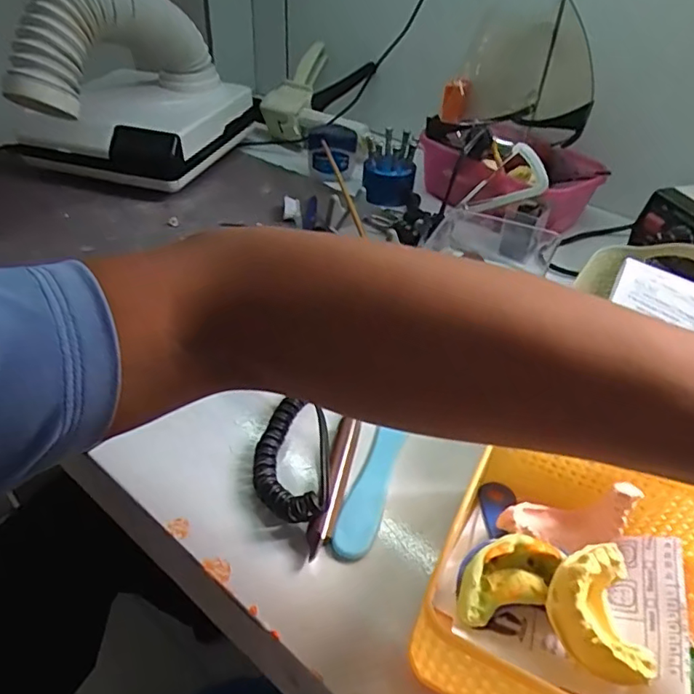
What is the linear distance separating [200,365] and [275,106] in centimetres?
62.4

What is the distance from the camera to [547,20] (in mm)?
593

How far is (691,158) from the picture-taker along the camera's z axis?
666 millimetres

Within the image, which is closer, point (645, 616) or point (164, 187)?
point (645, 616)

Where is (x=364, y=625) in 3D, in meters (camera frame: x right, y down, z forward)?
(0.008, 0.141, 0.269)

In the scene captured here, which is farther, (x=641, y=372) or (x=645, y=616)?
(x=645, y=616)

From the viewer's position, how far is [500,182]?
0.562m

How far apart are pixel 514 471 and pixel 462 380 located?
0.150 metres

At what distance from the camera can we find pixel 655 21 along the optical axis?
1.902 ft

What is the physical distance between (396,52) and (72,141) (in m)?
0.361

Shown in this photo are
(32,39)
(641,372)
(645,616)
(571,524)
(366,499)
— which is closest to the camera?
(641,372)

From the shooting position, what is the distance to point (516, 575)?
25.9 cm

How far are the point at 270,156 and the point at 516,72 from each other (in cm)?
31.3

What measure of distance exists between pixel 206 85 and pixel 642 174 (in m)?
0.543

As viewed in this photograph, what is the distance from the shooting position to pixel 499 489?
32.4 cm

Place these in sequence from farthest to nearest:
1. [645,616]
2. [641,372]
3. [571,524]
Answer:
[571,524], [645,616], [641,372]

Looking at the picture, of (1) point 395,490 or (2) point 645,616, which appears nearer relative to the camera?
(2) point 645,616

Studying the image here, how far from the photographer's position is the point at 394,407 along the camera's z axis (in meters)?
0.218

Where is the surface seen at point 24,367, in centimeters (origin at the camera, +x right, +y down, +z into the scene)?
(-11.1, 0.7, 18.5)

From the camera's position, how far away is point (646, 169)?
68.8cm

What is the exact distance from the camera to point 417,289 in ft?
0.627

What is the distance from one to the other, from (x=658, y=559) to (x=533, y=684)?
105mm

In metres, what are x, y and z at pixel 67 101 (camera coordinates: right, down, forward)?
(-0.253, -0.221, 0.501)
